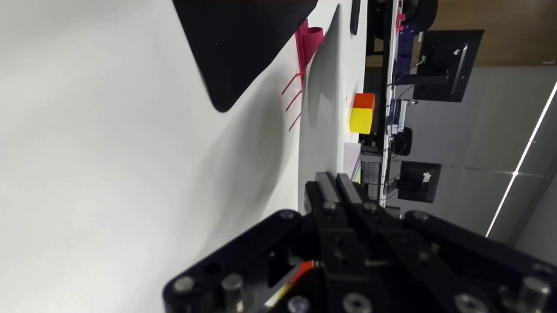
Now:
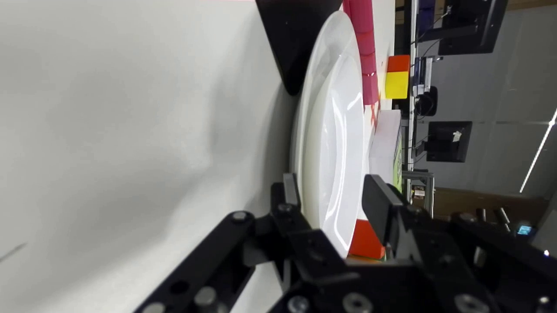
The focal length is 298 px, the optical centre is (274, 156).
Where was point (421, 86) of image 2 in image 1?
[395, 126]
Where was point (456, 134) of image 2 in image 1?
[426, 175]
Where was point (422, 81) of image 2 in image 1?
[396, 122]
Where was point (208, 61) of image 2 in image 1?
[109, 63]
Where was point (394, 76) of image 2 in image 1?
[360, 112]
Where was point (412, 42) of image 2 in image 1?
[389, 85]
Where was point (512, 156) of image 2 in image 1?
[479, 201]
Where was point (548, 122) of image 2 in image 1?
[512, 172]
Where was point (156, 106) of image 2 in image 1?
[32, 96]
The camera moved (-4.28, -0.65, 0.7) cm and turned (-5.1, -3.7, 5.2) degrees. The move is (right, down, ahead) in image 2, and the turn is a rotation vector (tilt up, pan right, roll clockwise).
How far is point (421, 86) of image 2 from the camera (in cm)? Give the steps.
Same point in image 1: (395, 126)
Lens distortion: small
With the camera's turn undone = (395, 126) rotated by (5.1, 3.7, -5.2) degrees = (415, 85)
Shift in x = 415 - 421 = -6 px, too small to triangulate
Depth ~ 262.8 cm
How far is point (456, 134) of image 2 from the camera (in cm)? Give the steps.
Same point in image 1: (426, 175)
Lens distortion: small
With the camera's turn undone = (426, 175) rotated by (5.1, 3.7, -5.2) degrees = (451, 133)
Shift in x = 451 - 456 = -5 px, too small to triangulate
Depth ~ 321.4 cm
